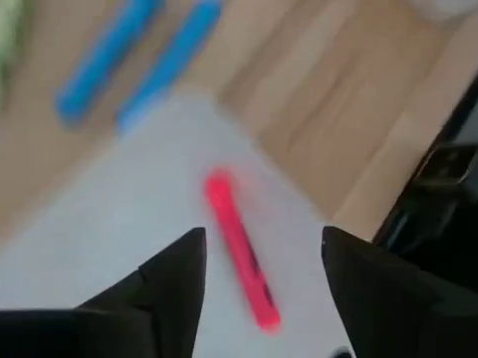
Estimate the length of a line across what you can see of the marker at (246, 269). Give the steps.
Physical size ≈ 13.4 cm
Opposite edges: (213, 171), (268, 331)
Size in pixels = √((268 − 213)² + (331 − 171)²) = 169 px
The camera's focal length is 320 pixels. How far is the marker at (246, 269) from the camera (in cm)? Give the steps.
Distance from the camera = focal length × physical size ÷ size in pixels = 320 × 13.4 ÷ 169 = 25.4 cm
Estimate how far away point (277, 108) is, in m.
0.268
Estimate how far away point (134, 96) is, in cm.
23.4
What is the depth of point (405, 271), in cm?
7.1
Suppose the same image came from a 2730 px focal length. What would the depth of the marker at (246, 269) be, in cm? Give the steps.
Distance from the camera = focal length × physical size ÷ size in pixels = 2730 × 13.4 ÷ 169 = 216.5 cm
